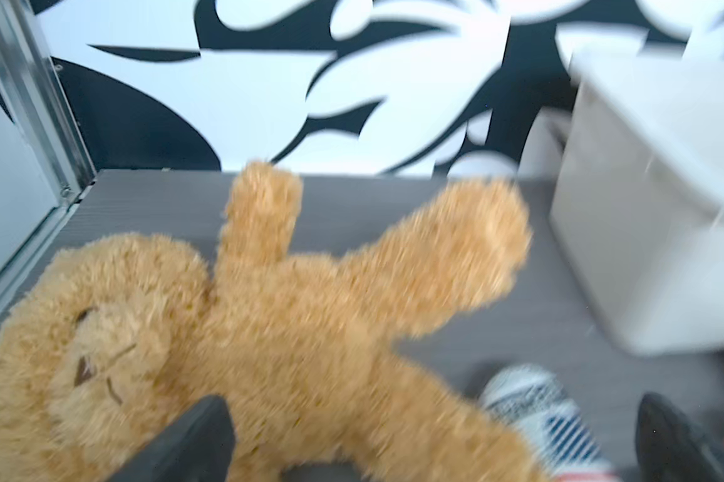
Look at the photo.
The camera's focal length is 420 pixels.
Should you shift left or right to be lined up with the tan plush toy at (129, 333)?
left
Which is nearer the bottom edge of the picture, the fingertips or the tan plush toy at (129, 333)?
the fingertips
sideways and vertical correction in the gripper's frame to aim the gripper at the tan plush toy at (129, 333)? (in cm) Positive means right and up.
(-14.1, -6.4)
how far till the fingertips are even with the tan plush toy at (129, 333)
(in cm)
8.7
